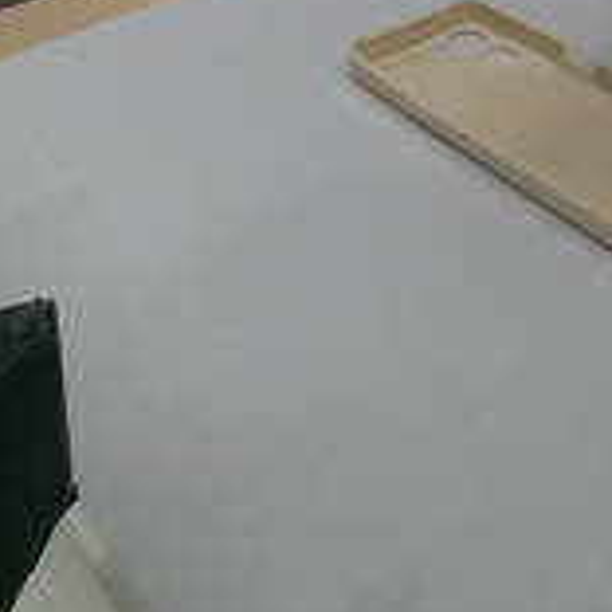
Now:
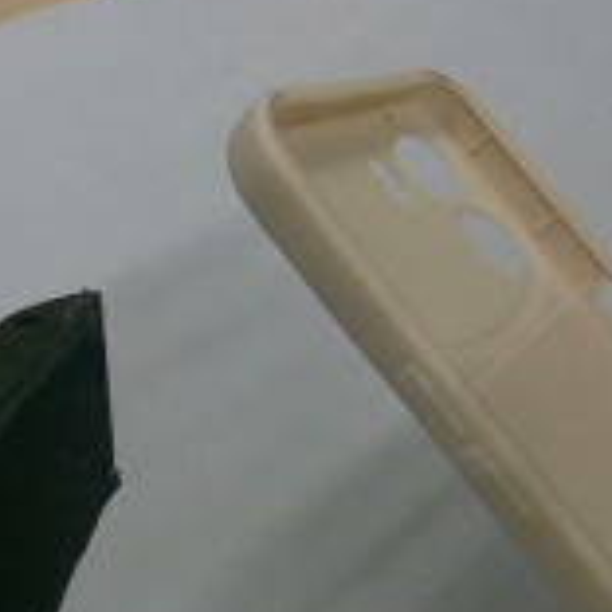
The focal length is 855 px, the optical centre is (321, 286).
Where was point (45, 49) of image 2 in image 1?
out of view
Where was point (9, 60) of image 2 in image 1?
out of view
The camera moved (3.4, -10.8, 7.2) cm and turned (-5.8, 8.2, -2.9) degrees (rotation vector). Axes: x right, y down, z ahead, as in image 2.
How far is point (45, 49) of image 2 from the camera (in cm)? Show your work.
Same point in image 1: out of view, so can't triangulate
Depth: about 35.7 cm
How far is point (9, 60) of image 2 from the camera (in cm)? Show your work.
Same point in image 1: out of view, so can't triangulate
Depth: about 34.9 cm
